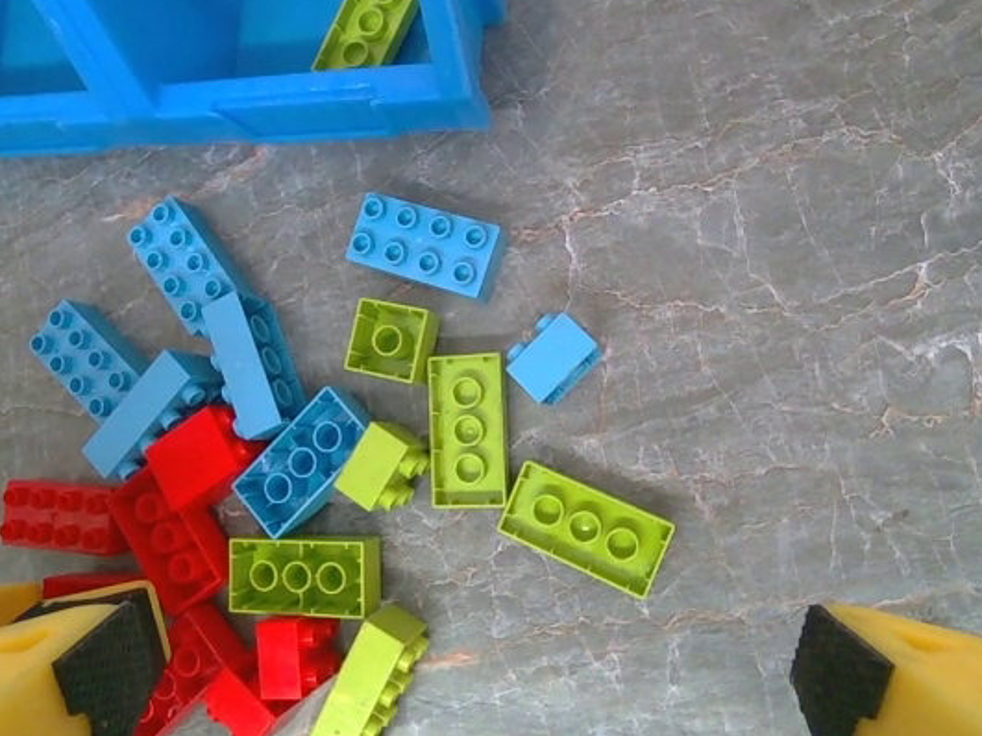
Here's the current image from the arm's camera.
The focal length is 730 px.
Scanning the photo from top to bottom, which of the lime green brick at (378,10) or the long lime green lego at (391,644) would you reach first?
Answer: the lime green brick
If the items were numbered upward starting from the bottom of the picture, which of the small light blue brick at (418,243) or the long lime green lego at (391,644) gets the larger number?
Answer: the small light blue brick
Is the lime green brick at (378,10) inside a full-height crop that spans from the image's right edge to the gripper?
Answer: no
